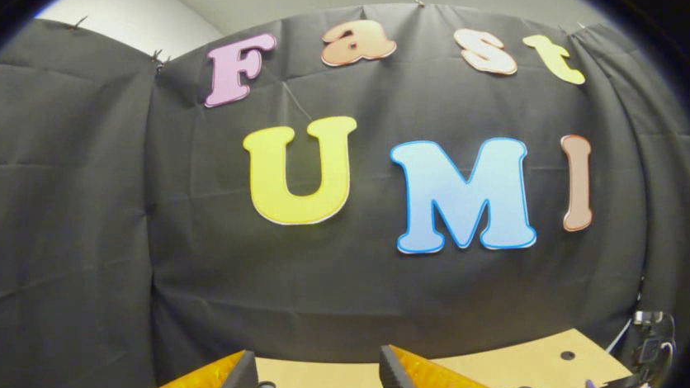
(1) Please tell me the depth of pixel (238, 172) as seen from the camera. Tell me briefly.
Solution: The scene depth at pixel (238, 172) is 85.4 centimeters.
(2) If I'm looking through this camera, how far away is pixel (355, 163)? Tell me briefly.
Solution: The camera is separated from pixel (355, 163) by 77.5 centimeters.
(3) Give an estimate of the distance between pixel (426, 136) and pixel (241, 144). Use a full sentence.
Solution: A string stretched from pixel (426, 136) to pixel (241, 144) would measure 61.5 centimeters.
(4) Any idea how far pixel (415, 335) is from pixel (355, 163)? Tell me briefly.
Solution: The 3D distance between pixel (415, 335) and pixel (355, 163) comes to 62.1 centimeters.
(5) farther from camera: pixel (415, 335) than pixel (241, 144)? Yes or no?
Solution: No
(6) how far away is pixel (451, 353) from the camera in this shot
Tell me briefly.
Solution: Pixel (451, 353) lies at roughly 66.4 centimeters from the camera.
